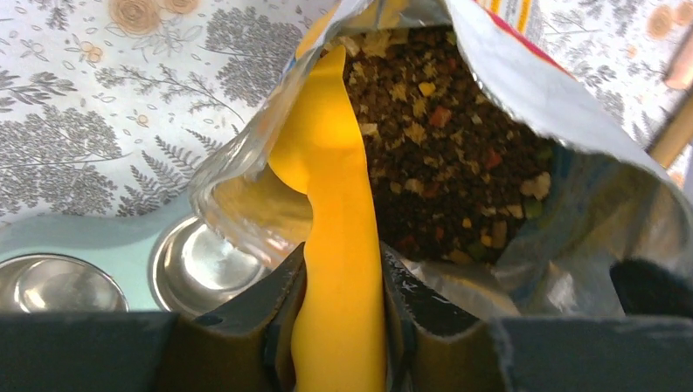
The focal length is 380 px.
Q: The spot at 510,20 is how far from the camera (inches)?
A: 16.6in
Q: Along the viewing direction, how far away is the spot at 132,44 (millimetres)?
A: 337mm
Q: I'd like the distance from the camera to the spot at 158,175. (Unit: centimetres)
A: 36.9cm
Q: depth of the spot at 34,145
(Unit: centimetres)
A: 33.6cm
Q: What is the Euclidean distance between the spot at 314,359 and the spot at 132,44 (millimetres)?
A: 356mm
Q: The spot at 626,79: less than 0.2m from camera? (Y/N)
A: N
